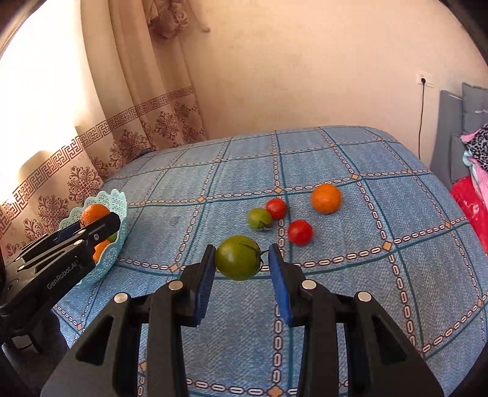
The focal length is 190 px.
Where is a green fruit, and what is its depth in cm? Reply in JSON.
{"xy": [238, 255], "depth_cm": 10.8}
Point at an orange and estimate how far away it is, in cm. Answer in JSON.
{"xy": [326, 197], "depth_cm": 21.0}
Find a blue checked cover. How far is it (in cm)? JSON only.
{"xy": [399, 240], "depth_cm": 15.5}
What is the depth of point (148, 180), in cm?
38.9
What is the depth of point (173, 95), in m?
0.907
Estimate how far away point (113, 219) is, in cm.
13.9
